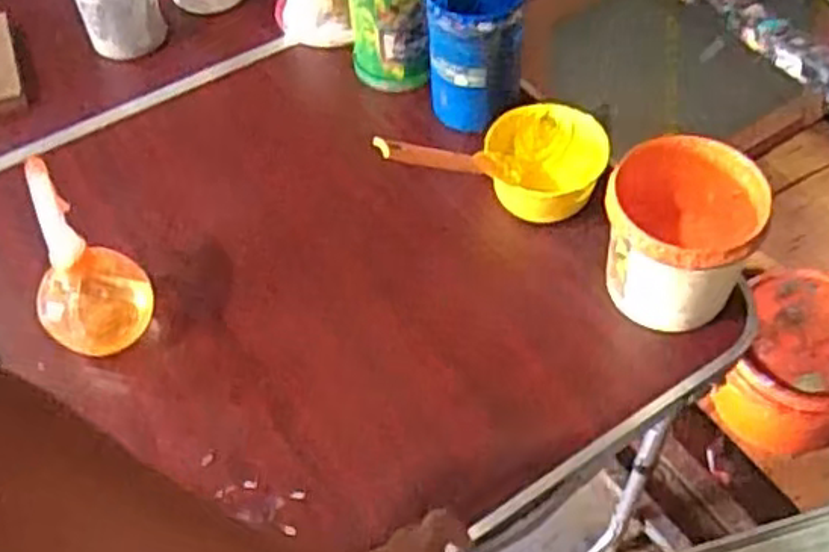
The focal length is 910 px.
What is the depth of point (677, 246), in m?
0.724
